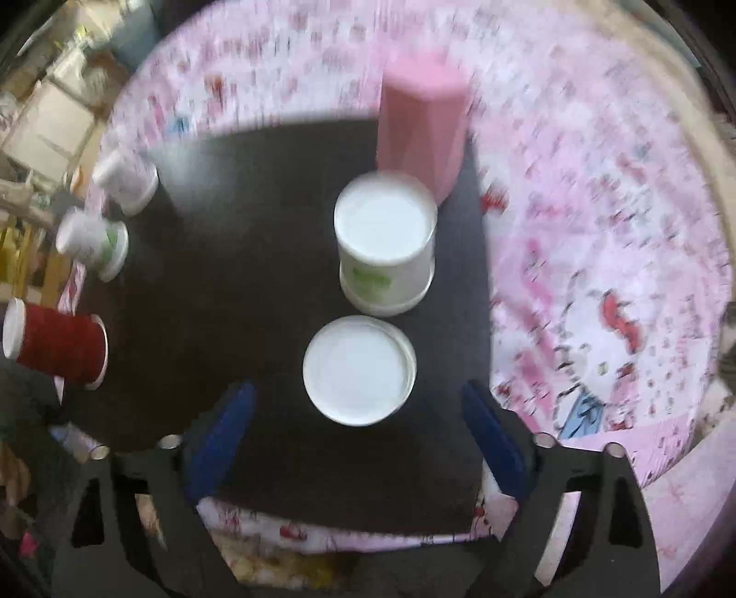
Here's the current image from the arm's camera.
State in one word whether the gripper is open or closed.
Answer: Open
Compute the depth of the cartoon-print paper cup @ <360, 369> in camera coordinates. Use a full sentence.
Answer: The distance between the camera and the cartoon-print paper cup @ <360, 369> comes out to 136mm.
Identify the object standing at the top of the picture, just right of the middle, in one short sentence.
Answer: It is a pink, angular-sided container or block.
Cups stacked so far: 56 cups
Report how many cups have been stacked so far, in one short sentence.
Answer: 56 cups have been stacked so far.
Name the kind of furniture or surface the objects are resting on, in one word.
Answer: Table
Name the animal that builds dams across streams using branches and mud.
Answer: The beaver
